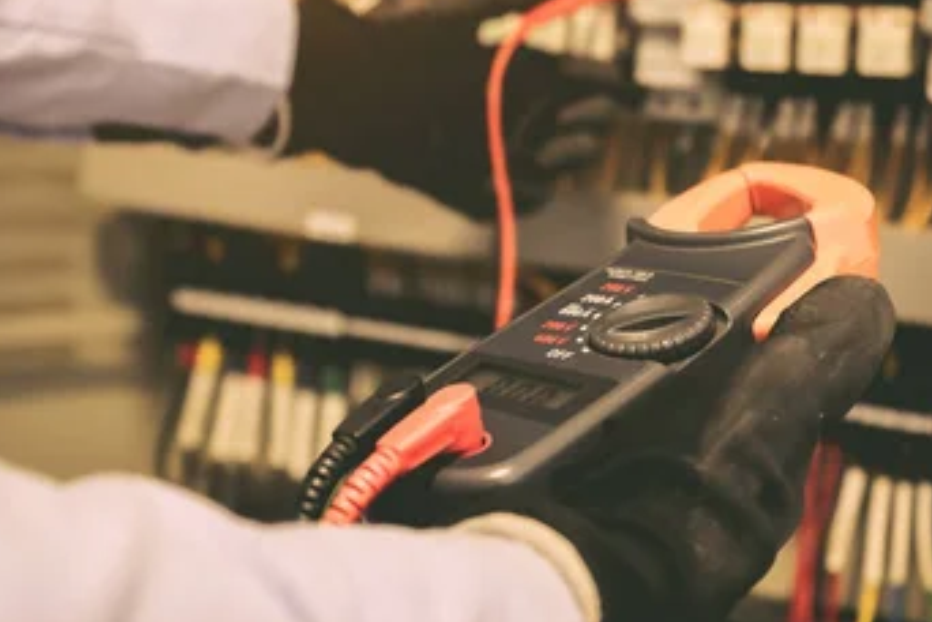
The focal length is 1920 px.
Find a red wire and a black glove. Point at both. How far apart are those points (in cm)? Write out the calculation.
Red wire: at (497, 110), depth ≈ 111.8 cm
Black glove: at (440, 94), depth ≈ 115.8 cm
Offset across the image ≈ 3.5 cm
Depth offset = 115.8 − 111.8 = 4.0 cm
Total distance = √(offset across the image² + depth offset²) = √(3.5² + 4.0²) = 5.3 cm
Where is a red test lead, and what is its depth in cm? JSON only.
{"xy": [412, 448], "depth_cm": 74.4}
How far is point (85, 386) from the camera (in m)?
1.508
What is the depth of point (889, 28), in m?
1.137
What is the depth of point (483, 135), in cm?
116.0
